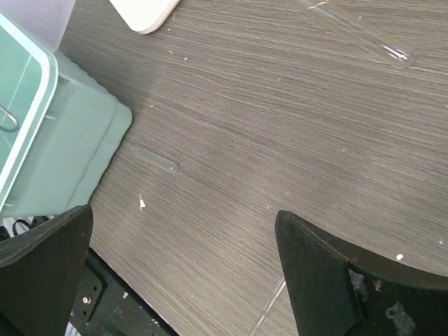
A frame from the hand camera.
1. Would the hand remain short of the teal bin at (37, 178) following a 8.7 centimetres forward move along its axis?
yep
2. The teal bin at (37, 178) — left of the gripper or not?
yep
